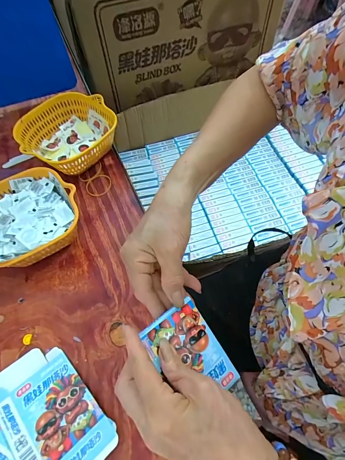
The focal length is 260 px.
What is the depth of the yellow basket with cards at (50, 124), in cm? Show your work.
Opposite edges: (12, 133), (114, 133)
Real span ≈ 18.1 cm
Span in the image = 114 − 12 = 102 px
Distance from the camera = focal length × real span ÷ span in the image = 260 × 18.1 ÷ 102 = 46.1 cm
